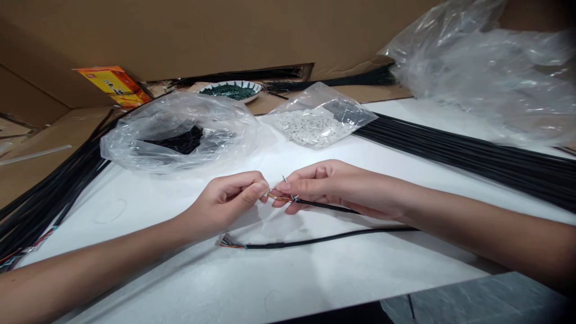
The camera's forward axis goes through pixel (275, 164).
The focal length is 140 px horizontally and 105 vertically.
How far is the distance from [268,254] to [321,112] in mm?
328

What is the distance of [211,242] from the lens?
164 millimetres

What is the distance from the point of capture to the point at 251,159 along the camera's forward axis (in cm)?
25.2

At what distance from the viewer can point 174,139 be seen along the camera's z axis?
0.27 meters

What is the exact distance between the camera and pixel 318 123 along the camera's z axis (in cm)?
27.8

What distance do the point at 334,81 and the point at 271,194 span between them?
531mm

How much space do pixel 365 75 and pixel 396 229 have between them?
0.54 metres

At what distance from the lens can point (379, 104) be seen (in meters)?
0.35

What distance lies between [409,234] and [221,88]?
585mm

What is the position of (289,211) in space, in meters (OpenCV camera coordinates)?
(0.013, 0.060, 0.136)

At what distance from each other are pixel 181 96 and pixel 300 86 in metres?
0.34

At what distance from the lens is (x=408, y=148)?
24.1 centimetres

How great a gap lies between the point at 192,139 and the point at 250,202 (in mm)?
235

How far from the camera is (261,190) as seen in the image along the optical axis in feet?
0.45

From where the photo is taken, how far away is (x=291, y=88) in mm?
414

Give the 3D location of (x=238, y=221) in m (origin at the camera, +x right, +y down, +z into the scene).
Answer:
(-0.047, 0.097, 0.182)

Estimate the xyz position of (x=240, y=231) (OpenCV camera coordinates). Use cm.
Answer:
(-4.2, 10.7, 17.2)

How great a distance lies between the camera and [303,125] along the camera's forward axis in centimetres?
28.4
